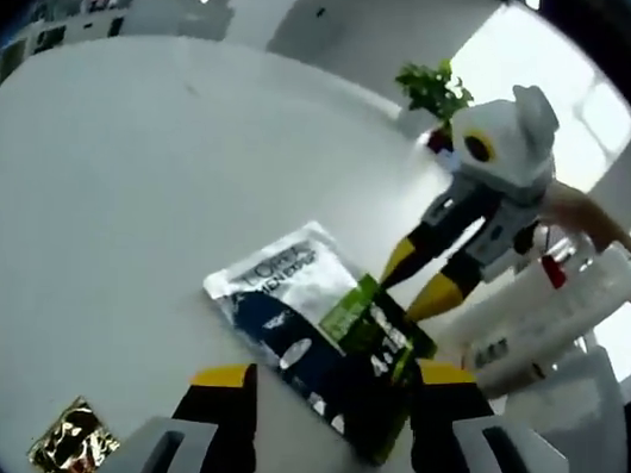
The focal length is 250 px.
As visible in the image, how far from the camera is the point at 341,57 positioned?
7.181ft

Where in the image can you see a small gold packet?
(74, 449)

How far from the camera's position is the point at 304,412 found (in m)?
0.11

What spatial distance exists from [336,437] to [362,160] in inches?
14.53

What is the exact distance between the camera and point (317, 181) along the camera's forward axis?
271 mm

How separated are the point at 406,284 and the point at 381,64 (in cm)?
259.3

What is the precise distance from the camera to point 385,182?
1.217 ft

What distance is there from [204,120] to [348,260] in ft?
0.73

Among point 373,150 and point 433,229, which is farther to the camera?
point 373,150

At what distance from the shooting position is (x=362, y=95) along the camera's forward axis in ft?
3.20

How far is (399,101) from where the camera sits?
2.10 m

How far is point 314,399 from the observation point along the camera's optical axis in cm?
11.8

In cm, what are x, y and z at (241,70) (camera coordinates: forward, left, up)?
(45.6, 16.6, 36.9)

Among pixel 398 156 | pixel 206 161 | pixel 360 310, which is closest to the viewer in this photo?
pixel 360 310

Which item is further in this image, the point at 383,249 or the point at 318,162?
the point at 318,162

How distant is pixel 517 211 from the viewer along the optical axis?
139mm

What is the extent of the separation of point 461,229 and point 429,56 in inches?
99.32

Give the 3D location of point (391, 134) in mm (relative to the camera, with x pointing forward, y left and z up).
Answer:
(677, -218, 304)
